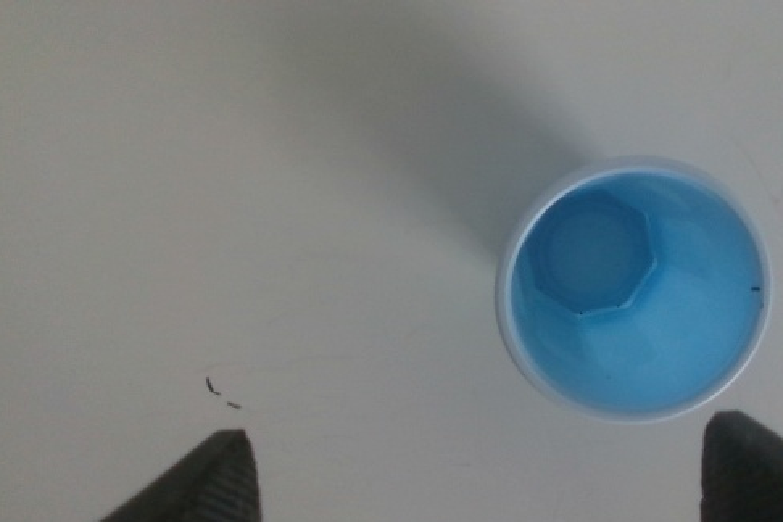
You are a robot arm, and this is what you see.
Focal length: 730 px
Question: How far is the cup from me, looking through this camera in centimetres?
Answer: 26.2

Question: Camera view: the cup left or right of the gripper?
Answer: right

